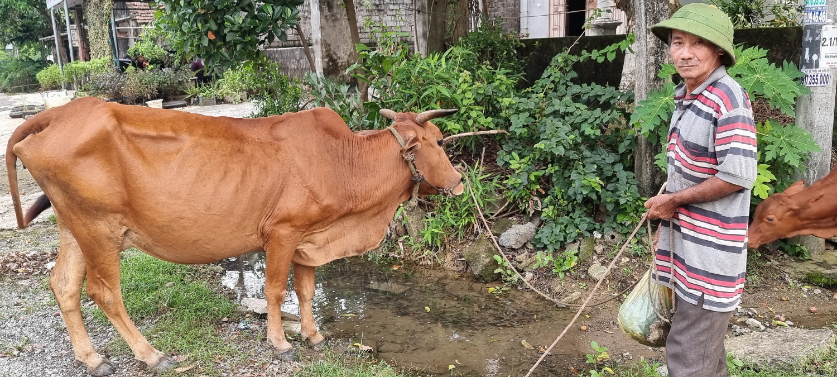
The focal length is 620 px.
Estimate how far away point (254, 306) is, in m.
4.645
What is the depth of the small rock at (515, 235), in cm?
558.2
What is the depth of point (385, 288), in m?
5.422
